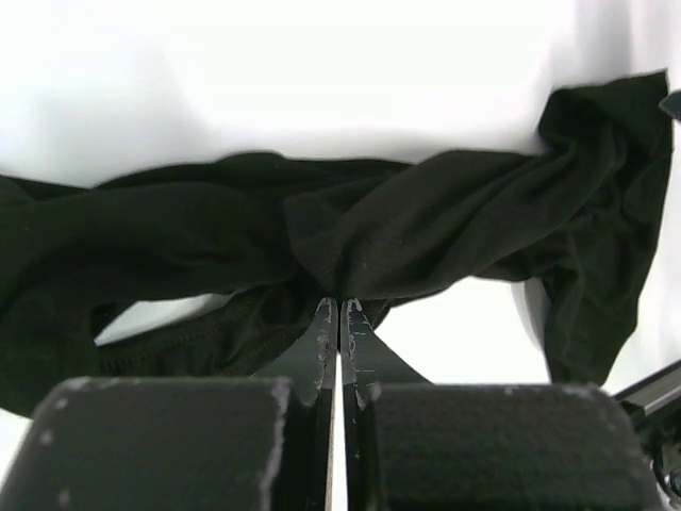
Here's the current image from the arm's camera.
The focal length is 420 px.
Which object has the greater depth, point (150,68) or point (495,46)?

point (495,46)

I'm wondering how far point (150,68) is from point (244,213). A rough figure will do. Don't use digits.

three inches

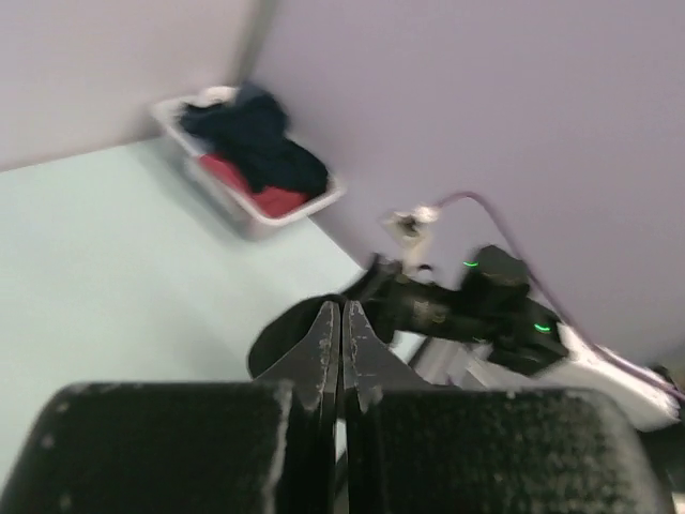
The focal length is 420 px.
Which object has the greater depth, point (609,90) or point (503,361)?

point (609,90)

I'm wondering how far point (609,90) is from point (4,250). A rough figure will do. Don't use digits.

thirty-six inches

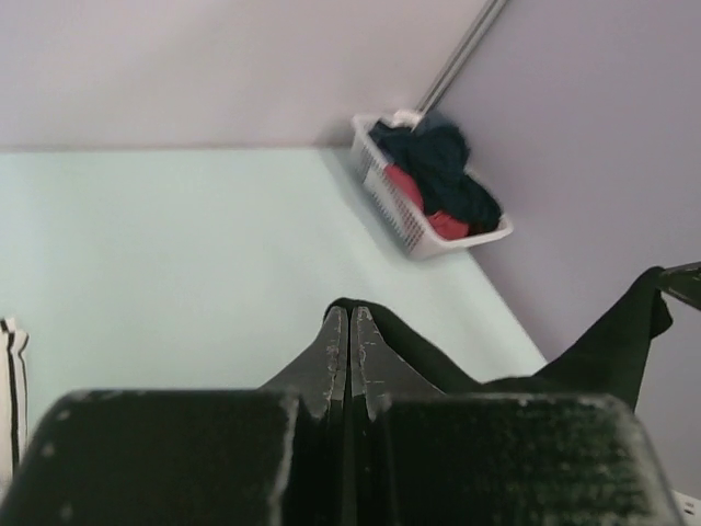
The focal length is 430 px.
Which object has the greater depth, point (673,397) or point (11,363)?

point (673,397)

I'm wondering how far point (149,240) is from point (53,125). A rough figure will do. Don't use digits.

eight inches

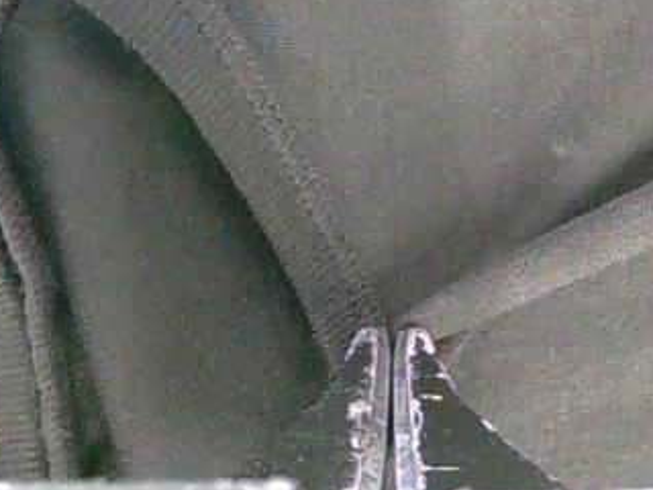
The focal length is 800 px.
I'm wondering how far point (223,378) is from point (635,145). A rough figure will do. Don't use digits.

four inches

